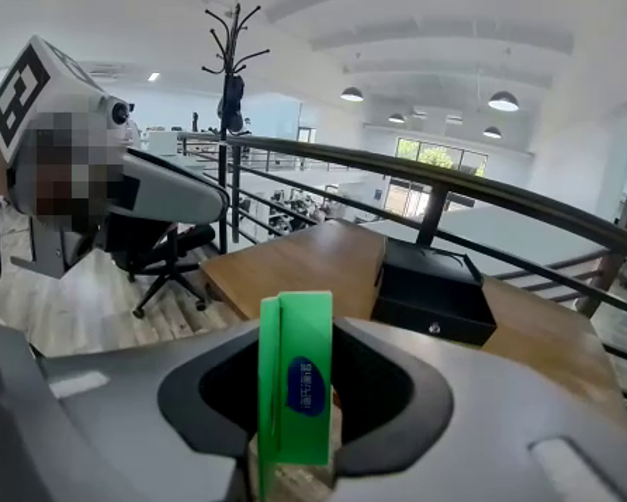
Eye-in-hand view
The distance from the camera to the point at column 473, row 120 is 384 cm.
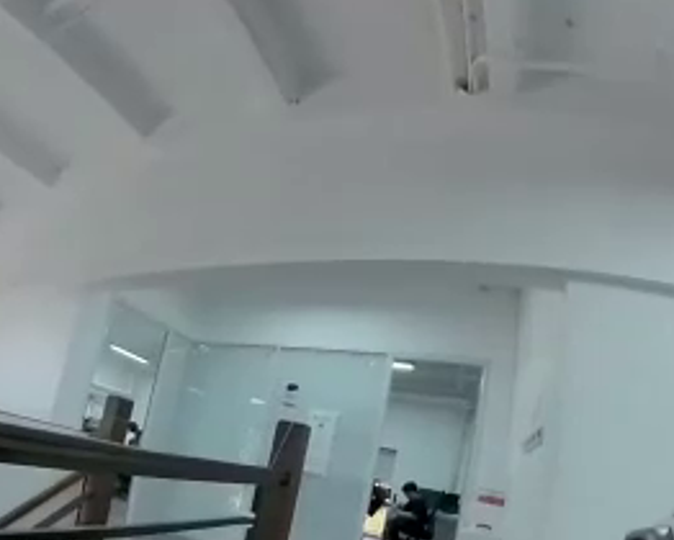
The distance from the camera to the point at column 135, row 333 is 399 cm.
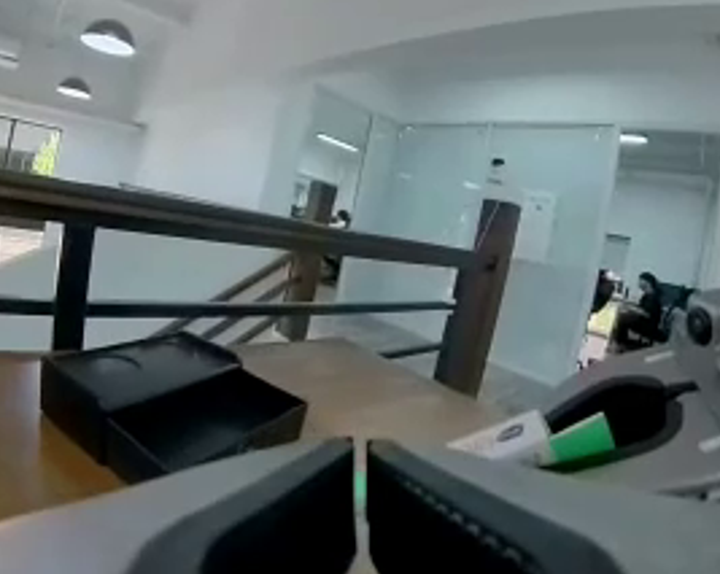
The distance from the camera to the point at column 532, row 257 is 350 cm.
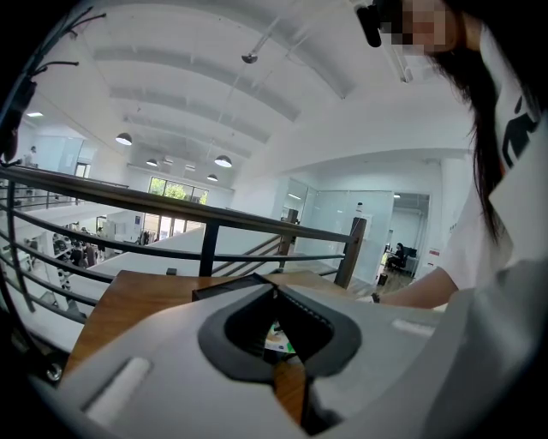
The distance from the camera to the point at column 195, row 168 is 466 cm.
